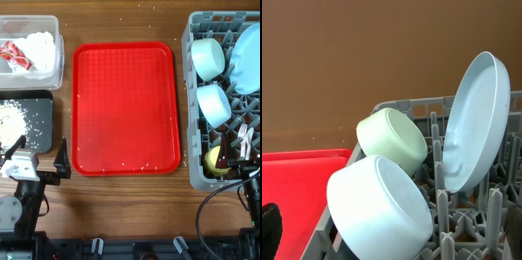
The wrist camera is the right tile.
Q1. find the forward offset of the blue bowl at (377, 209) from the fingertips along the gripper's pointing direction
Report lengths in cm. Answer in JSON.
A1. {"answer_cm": 7.1}

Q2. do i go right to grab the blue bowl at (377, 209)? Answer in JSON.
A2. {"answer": false}

